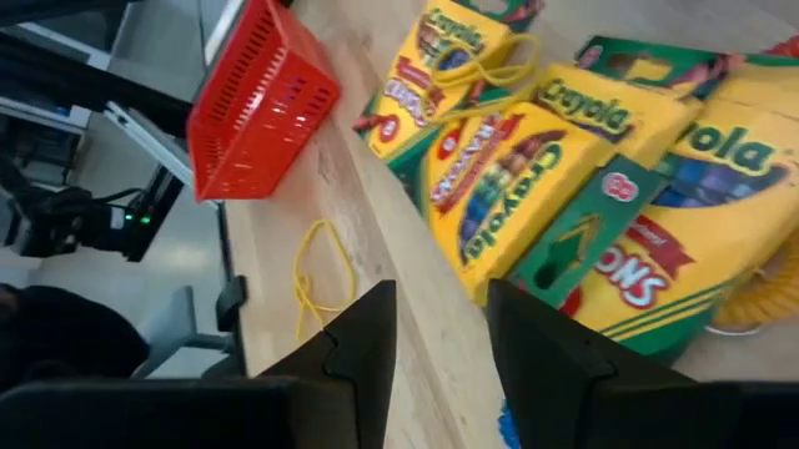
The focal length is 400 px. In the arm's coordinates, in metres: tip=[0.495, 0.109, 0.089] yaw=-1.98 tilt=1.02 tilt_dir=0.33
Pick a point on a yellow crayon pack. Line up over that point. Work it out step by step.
Yellow crayon pack: at (408, 104)
Where the gripper would land: (575, 314)
Gap right in the image ≈ -0.072 m
Gap up in the image ≈ 0.124 m
Image right, in the arm's axes = (cos(yaw), sin(yaw)) = (cos(-1.98), sin(-1.98)) = (-0.398, -0.917)
Image up, in the arm's axes = (-sin(yaw), cos(yaw)) = (0.917, -0.398)
Move = gap right × image right + gap up × image up = -0.072 × (-0.398, -0.917) + 0.124 × (0.917, -0.398) = (0.142, 0.017) m
New position = tip + move = (0.495, 0.109) + (0.142, 0.017) = (0.637, 0.126) m
Length of the move = √(0.142² + 0.017²) = 0.143 m
Lined up before moving (within 0.02 m)? 0.143 ≥ 0.02, so no
